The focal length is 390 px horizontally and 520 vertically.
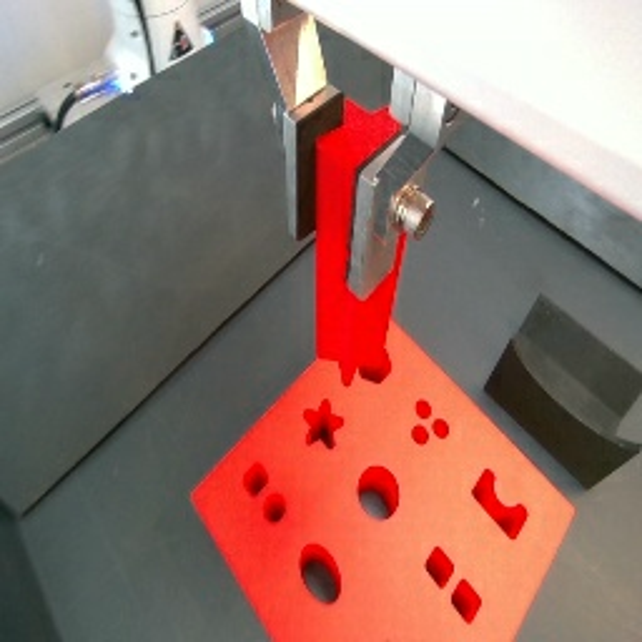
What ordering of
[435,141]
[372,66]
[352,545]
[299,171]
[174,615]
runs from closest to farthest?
1. [435,141]
2. [299,171]
3. [352,545]
4. [174,615]
5. [372,66]

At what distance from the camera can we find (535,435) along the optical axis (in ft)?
1.323

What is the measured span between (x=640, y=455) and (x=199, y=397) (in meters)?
0.464

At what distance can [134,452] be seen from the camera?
40.1cm

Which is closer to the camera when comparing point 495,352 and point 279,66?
point 279,66

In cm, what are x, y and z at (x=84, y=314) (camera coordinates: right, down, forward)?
(-21.9, -0.6, 37.2)

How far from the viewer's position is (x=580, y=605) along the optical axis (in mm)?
341

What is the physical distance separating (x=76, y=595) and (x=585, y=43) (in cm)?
43.5

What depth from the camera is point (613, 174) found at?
6.2 centimetres

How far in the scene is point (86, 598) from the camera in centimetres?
34.2

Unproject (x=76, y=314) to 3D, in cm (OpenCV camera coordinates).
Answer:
(-22.3, -0.6, 36.7)

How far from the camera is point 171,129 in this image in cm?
38.9

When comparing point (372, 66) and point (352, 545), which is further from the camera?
point (372, 66)

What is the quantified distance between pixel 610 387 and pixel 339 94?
427mm

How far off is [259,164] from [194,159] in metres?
0.086

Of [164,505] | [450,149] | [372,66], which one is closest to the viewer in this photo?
[164,505]

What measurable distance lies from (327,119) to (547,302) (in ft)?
1.314

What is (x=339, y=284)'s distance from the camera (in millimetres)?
167

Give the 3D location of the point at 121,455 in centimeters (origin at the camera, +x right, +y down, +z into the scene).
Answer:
(-19.6, 10.1, 40.0)

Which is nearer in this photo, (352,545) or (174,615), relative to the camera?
(352,545)

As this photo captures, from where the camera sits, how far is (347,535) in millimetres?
319

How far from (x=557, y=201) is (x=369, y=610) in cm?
46.8

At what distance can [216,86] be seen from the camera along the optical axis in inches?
16.42
